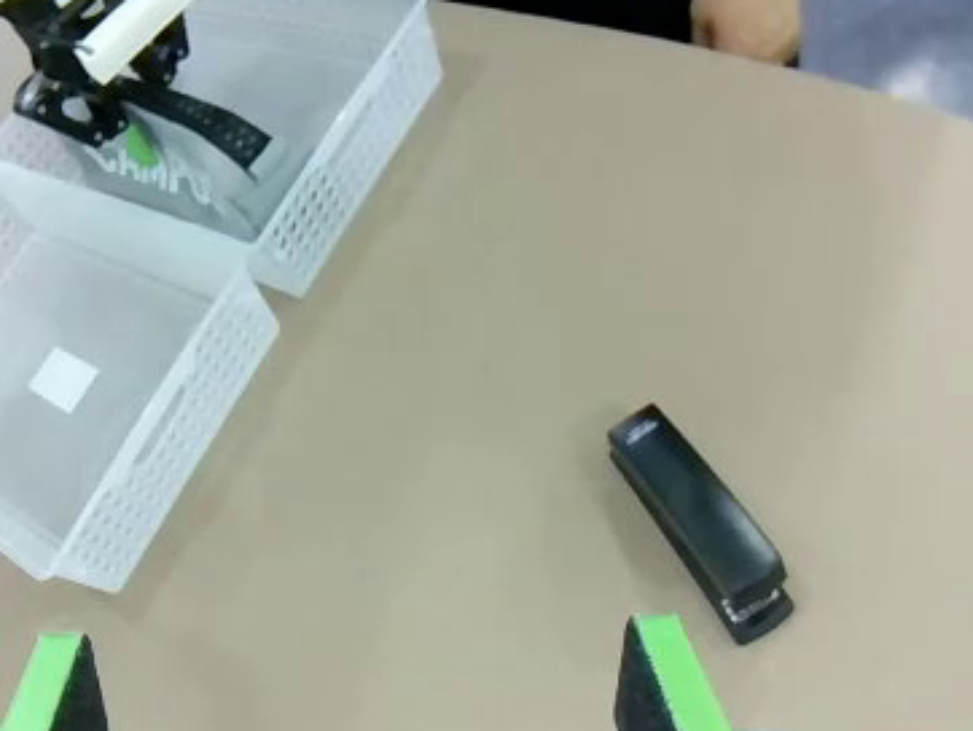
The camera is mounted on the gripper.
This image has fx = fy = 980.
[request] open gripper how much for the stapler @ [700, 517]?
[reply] 3.6 cm
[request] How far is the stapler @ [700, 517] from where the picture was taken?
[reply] 40.6 cm
